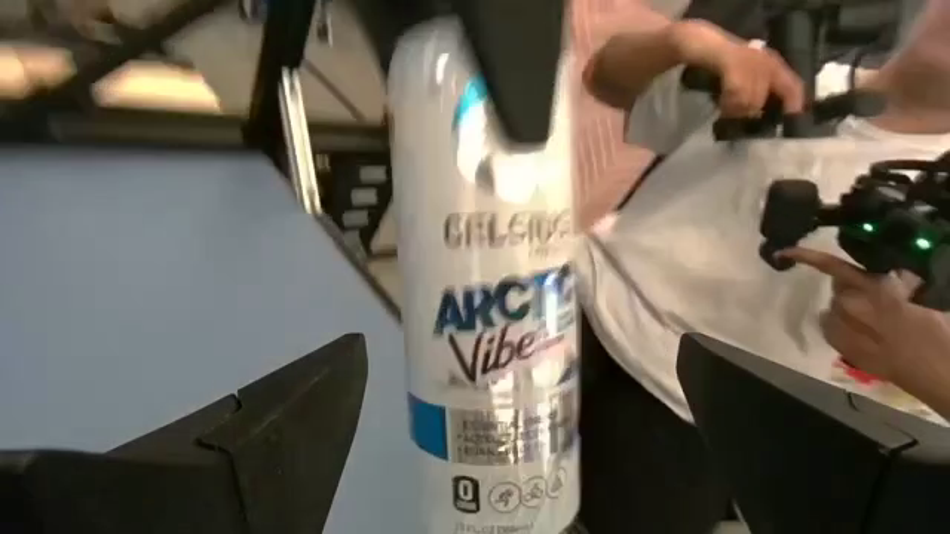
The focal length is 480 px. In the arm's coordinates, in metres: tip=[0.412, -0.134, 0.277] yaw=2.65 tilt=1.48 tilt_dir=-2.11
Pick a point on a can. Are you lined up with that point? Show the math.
Can: pixel (498, 310)
Going straight down, the gripper lands at: (523, 355)
Offset right in the image ≈ -0.010 m
Offset up in the image ≈ 0.002 m
Image right, in the arm's axes = (cos(yaw), sin(yaw)) = (cos(2.65), sin(2.65)) = (-0.882, 0.472)
Image up, in the arm's axes = (-sin(yaw), cos(yaw)) = (-0.472, -0.882)
Move = offset right · image right + offset up · image up = -0.010 · (-0.882, 0.472) + 0.002 · (-0.472, -0.882) = (0.008, -0.006) m
Target = tip + move = (0.412, -0.134) + (0.008, -0.006) = (0.420, -0.140) m
Length of the move = √(0.008² + (-0.006)²) = 0.010 m
Lined up (within 0.02 m)? 0.010 < 0.02, so yes
